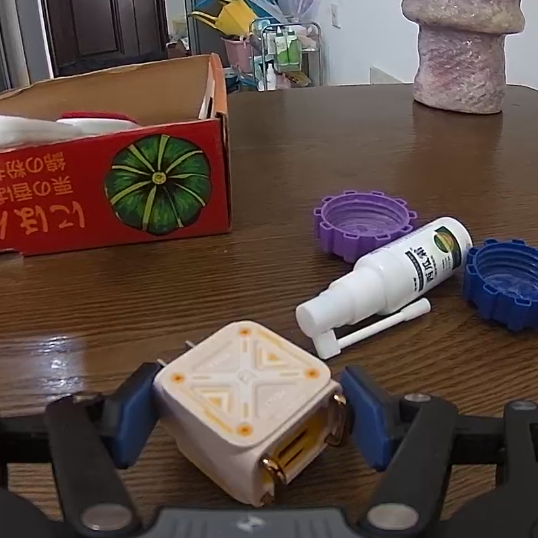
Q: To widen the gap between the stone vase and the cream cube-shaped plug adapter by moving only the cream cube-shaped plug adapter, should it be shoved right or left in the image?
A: Left
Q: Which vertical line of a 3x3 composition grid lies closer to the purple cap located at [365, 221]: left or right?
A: Right
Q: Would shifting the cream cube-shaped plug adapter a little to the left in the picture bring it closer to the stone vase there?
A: No
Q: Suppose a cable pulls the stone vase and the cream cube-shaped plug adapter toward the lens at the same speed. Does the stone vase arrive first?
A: No
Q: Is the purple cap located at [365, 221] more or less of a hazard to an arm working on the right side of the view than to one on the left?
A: More
